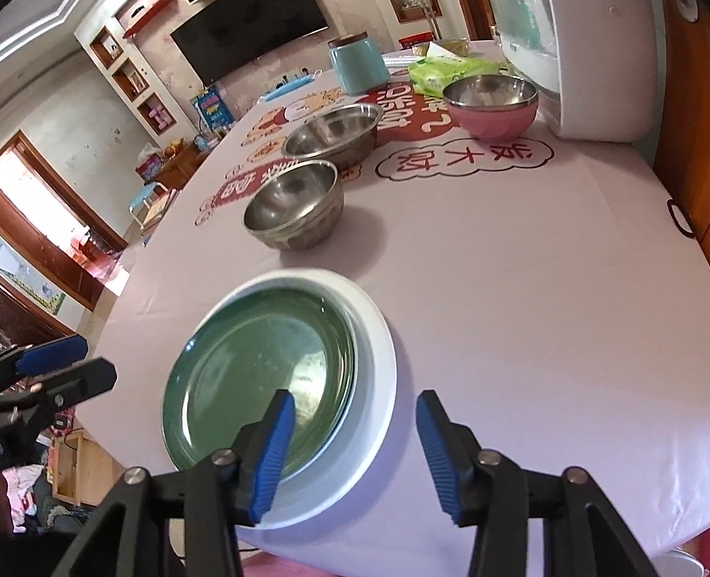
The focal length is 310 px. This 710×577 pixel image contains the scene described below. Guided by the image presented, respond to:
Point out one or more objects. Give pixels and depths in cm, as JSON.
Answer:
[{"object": "steel bowl", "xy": [295, 204], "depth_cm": 32.6}, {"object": "white plate", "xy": [379, 373], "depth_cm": 19.4}, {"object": "green plate", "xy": [252, 378], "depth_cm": 23.3}]

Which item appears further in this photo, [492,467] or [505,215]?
[505,215]

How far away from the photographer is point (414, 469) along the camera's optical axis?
0.564ft

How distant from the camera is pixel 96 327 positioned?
7.301 ft

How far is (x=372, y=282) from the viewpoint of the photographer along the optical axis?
10.58 inches

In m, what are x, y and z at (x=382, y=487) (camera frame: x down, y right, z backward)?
(0.128, 0.018, -0.172)

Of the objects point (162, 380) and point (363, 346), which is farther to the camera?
point (162, 380)

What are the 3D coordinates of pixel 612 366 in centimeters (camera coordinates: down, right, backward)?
(4.9, 17.9, -15.6)

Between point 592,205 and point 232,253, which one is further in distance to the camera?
point 232,253

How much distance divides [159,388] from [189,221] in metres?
0.324

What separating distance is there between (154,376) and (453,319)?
0.339 m

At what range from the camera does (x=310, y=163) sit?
32.1 cm

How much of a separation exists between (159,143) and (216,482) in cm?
311.2

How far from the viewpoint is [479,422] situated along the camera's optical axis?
17.5 cm

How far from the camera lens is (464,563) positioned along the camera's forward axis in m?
0.124

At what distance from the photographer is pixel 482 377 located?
19.1cm

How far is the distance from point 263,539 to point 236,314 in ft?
0.640

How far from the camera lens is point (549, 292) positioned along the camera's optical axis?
205 millimetres
